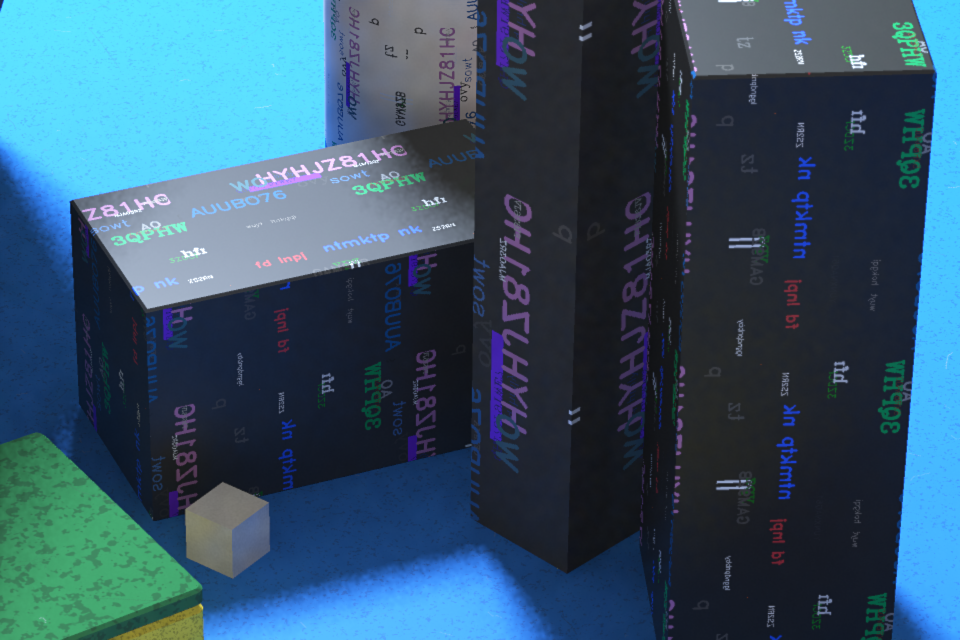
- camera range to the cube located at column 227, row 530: 1.23 m
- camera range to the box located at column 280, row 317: 1.24 m
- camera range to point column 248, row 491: 1.27 m
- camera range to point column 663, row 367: 1.18 m
